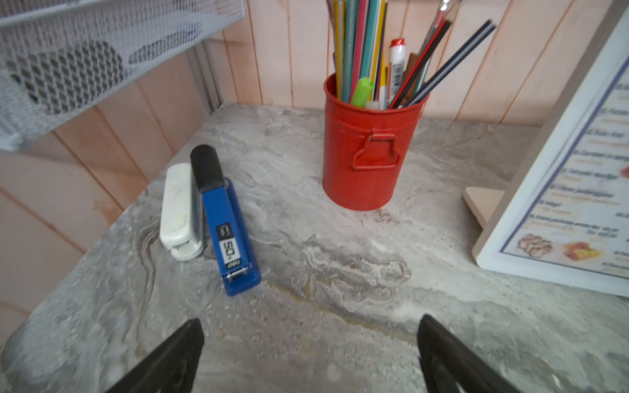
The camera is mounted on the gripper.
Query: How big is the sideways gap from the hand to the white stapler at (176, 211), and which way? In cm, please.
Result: Probably 12.7 cm left.
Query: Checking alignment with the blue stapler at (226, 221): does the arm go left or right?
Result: Left, judging by the image.
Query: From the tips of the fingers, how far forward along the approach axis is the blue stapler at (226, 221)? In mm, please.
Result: About 106 mm along the axis.
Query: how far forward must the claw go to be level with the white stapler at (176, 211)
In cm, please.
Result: Approximately 12.2 cm.
